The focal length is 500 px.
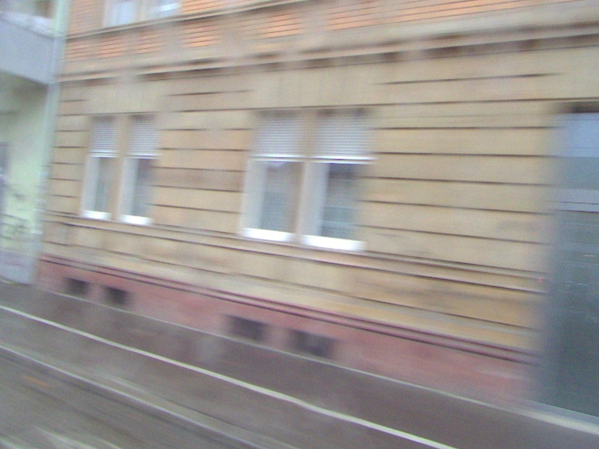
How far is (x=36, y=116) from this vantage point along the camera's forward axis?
33.4ft

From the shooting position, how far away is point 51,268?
30.9 ft

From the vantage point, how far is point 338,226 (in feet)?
24.6

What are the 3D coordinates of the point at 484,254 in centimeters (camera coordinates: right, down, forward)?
(216, 34, 595)

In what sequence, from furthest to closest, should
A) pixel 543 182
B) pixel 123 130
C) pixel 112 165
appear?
1. pixel 112 165
2. pixel 123 130
3. pixel 543 182

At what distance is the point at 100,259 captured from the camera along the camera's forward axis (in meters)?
8.91

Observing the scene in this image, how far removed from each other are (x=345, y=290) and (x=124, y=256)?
168 inches

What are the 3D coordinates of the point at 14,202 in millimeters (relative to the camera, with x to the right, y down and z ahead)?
(-6141, -453, 10322)

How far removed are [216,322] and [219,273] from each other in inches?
28.7

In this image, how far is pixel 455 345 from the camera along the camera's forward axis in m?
5.93

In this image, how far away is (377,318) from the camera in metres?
6.41

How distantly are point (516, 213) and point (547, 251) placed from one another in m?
0.54

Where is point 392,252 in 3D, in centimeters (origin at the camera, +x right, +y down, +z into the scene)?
(118, 35, 644)

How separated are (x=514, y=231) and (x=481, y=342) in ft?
4.22

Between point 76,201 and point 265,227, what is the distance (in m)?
3.99

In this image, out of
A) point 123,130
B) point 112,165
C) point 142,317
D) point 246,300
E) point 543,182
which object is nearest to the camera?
point 543,182

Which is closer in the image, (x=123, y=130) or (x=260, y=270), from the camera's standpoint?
(x=260, y=270)

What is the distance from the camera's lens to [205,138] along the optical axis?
8020mm

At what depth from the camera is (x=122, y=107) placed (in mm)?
8963

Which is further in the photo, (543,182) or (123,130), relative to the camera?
(123,130)

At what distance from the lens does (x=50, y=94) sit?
10074 millimetres

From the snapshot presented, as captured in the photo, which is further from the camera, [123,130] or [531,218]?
[123,130]

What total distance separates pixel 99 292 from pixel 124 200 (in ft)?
5.55
